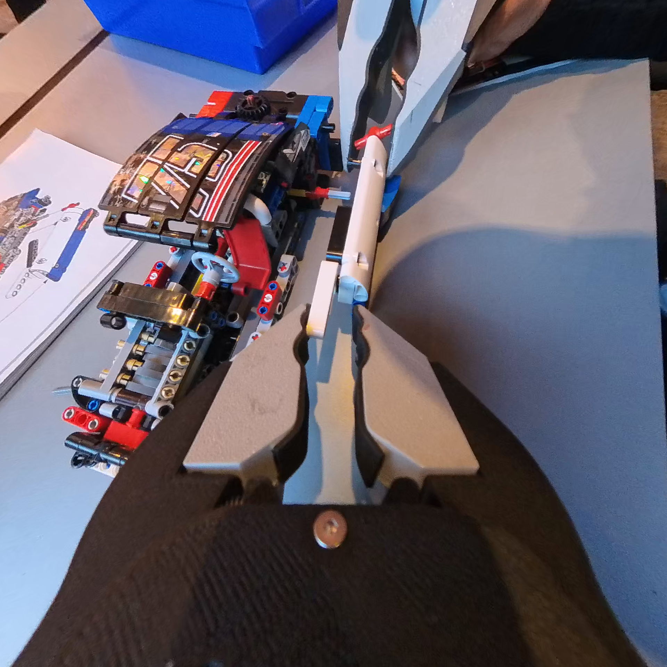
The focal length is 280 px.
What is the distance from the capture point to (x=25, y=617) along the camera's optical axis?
5.31 inches

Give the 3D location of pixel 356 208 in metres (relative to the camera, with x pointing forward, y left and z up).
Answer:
(0.147, -0.012, 0.066)

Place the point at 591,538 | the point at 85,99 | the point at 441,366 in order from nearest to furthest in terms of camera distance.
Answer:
the point at 441,366
the point at 591,538
the point at 85,99

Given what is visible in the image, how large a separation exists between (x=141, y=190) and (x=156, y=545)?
151mm

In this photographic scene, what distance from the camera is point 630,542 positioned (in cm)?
12.1

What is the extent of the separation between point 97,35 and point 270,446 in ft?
1.895

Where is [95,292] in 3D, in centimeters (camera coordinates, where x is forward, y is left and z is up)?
(20.4, 17.3, 3.0)

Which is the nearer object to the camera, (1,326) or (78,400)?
(78,400)

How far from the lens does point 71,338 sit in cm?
19.2

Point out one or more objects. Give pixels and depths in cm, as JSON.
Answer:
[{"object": "light grey axle", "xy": [334, 194], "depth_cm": 19.2}, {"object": "grey table", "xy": [523, 180], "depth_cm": 20.0}, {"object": "open instruction booklet", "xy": [54, 252], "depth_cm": 22.0}, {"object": "short white beam", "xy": [323, 299], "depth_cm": 12.7}, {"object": "long white panel assembly", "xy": [364, 213], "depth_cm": 14.6}]

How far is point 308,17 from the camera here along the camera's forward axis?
0.282 metres

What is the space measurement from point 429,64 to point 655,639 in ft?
0.900

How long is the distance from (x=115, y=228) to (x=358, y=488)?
0.568ft

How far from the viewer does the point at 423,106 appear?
152 millimetres

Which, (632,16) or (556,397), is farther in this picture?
(632,16)

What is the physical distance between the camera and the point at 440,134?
8.91 inches

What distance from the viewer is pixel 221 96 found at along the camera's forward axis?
0.198 m

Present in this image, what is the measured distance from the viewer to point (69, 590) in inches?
1.80
